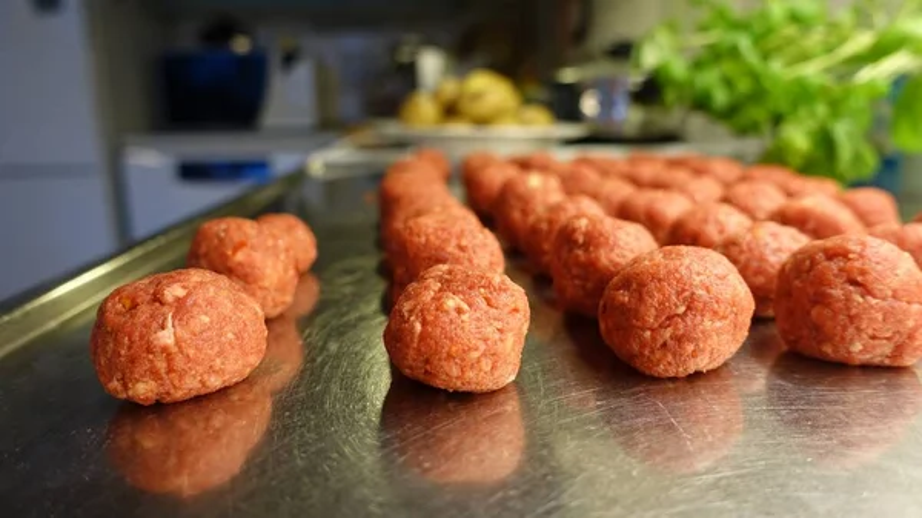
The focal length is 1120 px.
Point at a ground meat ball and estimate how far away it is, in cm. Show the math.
Position in the image: (175, 337)
Edges: (91, 352), (263, 322)
Size in pixels = √((263 - 91)² + (352 - 322)²) = 175 px
True size ≈ 4.1 cm
Distance from the camera = focal length · true size / size in pixels = 1120 · 4.1 / 175 = 26.2 cm
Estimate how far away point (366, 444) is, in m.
0.250
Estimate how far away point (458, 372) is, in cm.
26.3
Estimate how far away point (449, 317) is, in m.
0.265
